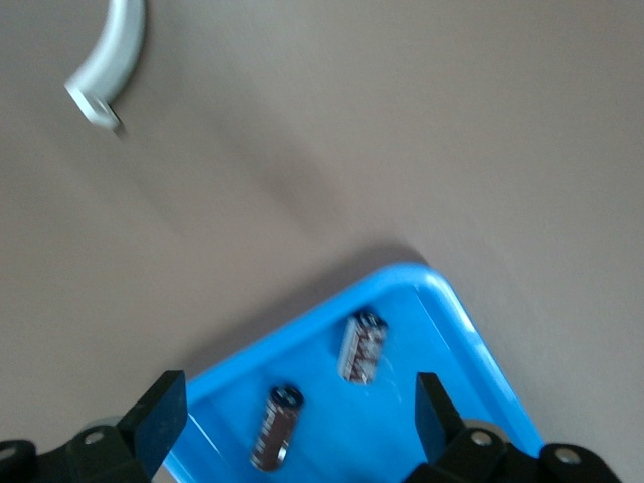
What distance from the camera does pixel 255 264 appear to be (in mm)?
301

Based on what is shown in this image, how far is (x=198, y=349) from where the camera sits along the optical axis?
0.318 meters

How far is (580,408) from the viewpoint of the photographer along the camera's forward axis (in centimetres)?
31.3

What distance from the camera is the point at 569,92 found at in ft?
0.875

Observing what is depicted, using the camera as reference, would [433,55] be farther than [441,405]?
Yes

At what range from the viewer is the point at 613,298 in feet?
0.964

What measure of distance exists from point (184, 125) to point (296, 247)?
121mm

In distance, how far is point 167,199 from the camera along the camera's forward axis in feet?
0.965

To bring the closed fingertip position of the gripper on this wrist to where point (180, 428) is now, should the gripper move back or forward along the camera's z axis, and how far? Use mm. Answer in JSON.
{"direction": "back", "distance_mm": 18}

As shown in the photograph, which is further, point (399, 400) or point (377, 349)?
point (399, 400)

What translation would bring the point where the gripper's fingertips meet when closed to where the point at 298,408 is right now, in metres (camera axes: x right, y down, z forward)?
(-0.010, 0.062, 0.134)

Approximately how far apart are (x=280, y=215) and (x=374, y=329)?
10.8 centimetres

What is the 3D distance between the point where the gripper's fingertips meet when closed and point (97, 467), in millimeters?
87

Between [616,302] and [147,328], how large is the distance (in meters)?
0.368

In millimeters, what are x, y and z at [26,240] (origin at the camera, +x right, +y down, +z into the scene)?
(-236, -4, 306)

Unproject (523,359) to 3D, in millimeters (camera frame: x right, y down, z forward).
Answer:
(157, 90, 307)

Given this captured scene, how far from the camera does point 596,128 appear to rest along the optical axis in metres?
0.270

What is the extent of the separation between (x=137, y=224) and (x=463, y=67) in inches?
10.41

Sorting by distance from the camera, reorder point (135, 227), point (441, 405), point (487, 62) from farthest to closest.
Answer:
1. point (135, 227)
2. point (487, 62)
3. point (441, 405)

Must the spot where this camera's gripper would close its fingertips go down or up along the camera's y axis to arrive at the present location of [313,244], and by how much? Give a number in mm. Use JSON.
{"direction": "up", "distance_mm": 64}

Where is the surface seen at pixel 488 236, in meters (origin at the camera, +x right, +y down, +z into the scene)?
(0.121, -0.007, 0.289)

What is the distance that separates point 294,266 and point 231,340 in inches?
3.20

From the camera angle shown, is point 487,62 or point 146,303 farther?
point 146,303

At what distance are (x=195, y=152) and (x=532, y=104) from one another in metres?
0.242

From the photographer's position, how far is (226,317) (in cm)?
31.1

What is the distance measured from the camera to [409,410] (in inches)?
12.51

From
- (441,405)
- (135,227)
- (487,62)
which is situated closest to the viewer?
(441,405)
